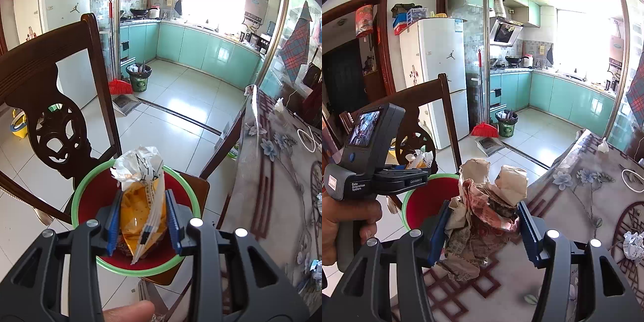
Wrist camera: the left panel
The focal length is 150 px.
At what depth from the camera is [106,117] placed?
45.6cm

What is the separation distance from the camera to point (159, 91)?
5.539 ft

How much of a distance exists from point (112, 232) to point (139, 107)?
1.52 m

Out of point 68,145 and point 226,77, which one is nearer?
point 68,145

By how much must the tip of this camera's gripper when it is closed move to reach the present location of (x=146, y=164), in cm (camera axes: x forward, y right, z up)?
(-1.1, 0.2, 2.7)

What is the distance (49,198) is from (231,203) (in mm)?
1113

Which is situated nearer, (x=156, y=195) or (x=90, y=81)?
(x=156, y=195)

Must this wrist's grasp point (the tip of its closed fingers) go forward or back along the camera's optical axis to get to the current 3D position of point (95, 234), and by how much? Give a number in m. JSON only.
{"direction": "back", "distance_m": 0.061}

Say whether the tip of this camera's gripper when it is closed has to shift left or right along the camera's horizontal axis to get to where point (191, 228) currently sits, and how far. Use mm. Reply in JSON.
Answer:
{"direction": "right", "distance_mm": 30}

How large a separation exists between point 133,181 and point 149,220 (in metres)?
0.03

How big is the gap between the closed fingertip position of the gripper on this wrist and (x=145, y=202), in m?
0.02

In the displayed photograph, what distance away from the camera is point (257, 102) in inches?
16.89

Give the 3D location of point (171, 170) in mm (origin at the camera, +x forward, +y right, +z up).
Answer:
(332, 24, -21)

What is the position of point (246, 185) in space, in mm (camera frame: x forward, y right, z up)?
(251, 161, -47)

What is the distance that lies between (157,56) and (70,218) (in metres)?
2.83

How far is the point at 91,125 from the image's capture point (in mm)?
1261

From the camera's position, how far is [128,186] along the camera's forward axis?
11.2 centimetres

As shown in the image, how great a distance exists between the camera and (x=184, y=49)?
6.601ft

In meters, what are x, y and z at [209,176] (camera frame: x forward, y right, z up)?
(1.145, 0.385, -0.119)

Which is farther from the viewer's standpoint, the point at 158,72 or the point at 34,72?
the point at 158,72

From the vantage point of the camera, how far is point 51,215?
31.3cm

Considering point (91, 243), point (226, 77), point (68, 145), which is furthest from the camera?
point (226, 77)

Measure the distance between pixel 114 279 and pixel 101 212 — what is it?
36.26 inches

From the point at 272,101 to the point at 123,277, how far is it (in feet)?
3.83

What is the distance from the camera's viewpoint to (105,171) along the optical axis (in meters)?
0.31

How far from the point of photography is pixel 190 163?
3.893ft

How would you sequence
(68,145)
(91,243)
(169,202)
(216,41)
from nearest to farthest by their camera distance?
1. (91,243)
2. (169,202)
3. (68,145)
4. (216,41)
